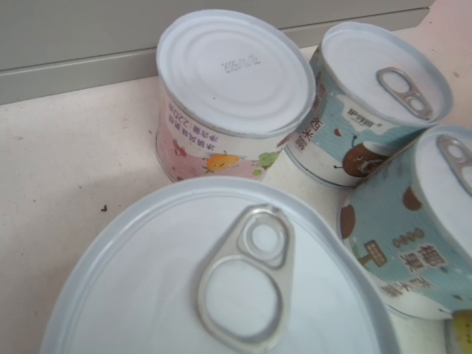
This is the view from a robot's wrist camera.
(1) Width of the pull-tab tin at (240, 248) please. No need to be exact.
Solution: 1 in
(2) Hey, which is nearer the camera, the pull-tab tin at (240, 248) or the pink-labelled tin at (234, 72)?
a. the pull-tab tin
b. the pink-labelled tin
Solution: a
(3) how far apart the can at (383, 91) and the pull-tab tin at (240, 248)
a. 3 in
b. 4 in
Solution: b
